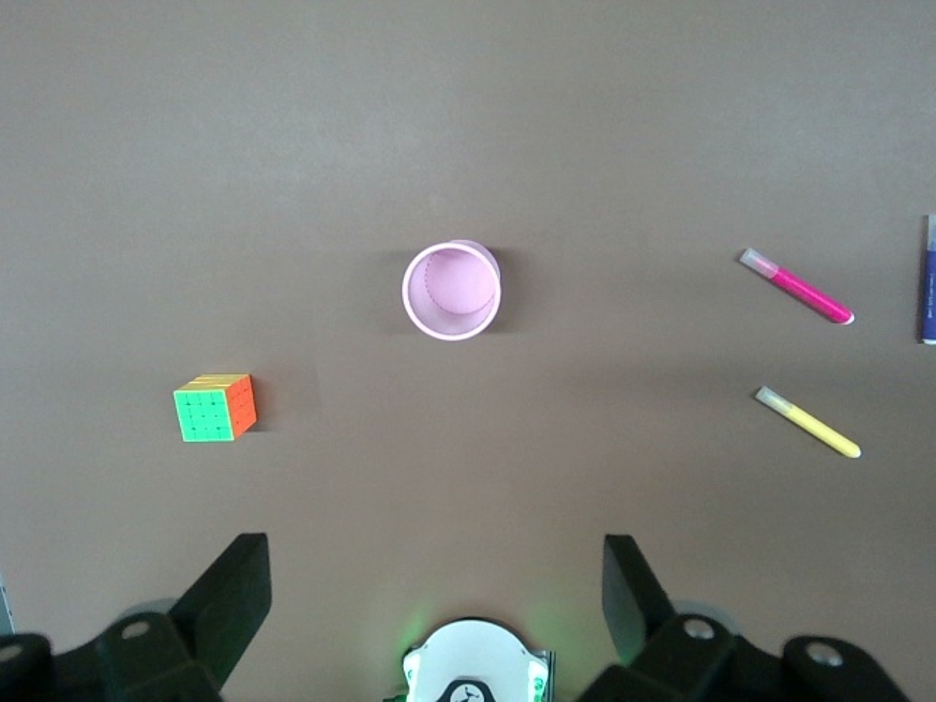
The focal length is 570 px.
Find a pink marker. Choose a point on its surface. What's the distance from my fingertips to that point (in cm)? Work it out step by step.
Where the fingertips would meet: at (436, 571), depth ≈ 16.4 cm
Pink marker: at (796, 287), depth ≈ 57.2 cm
Forward = object depth - fingertip depth = 57.2 - 16.4 = 40.8 cm
Right of the fingertips ≈ 34.0 cm
Down from the fingertips ≈ -13.3 cm
Total distance = sqrt(forward^2 + right^2 + down^2) = sqrt(40.8^2 + 34.0^2 + (-13.3)^2) = 54.7 cm
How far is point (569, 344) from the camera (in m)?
0.62
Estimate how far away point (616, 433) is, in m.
0.64
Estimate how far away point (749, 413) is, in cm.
62.1
